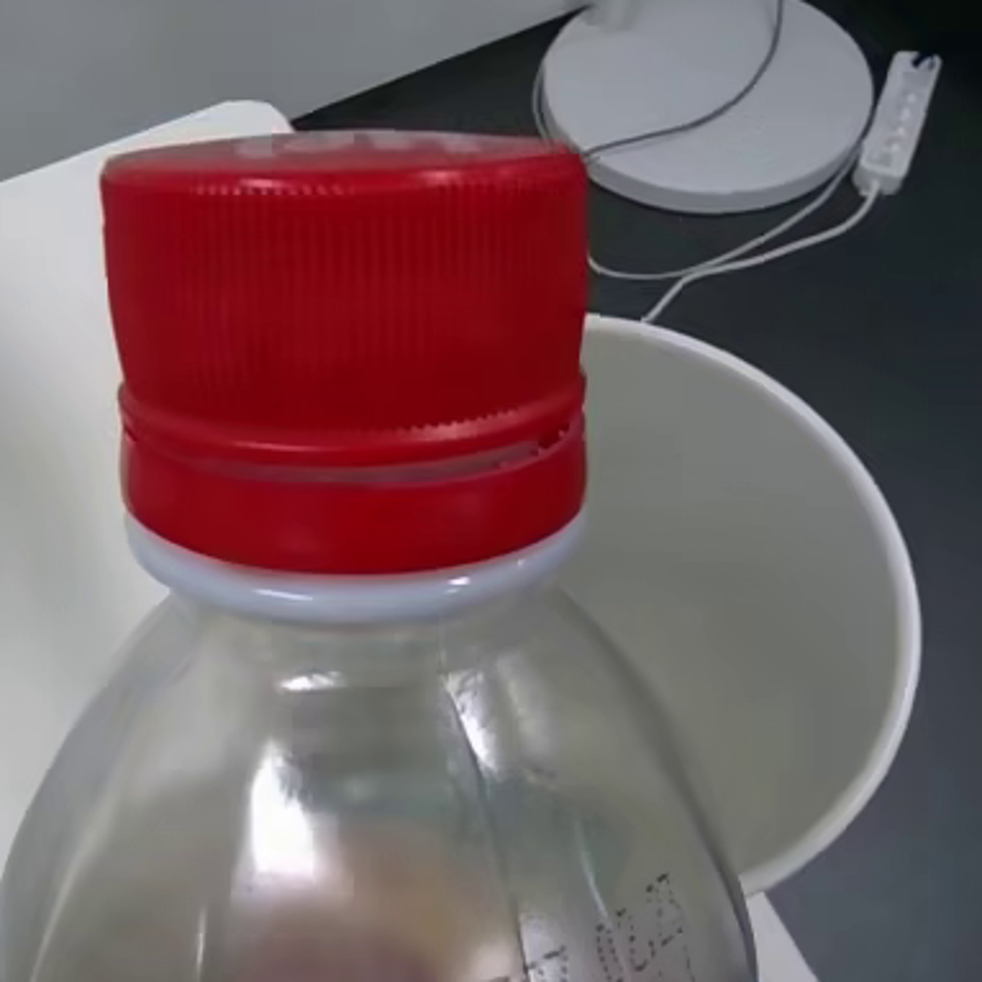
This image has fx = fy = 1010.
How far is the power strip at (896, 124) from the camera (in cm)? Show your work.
True size ≈ 8.0 cm
Edge pixels: (876, 117), (922, 133)
Size in the image = √((922 − 876)² + (133 − 117)²) = 49 px
Distance = focal length × true size ÷ size in the image = 1010 × 8.0 ÷ 49 = 164.9 cm
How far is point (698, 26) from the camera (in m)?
1.85
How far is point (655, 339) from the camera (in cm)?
35.0
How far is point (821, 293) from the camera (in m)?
1.57
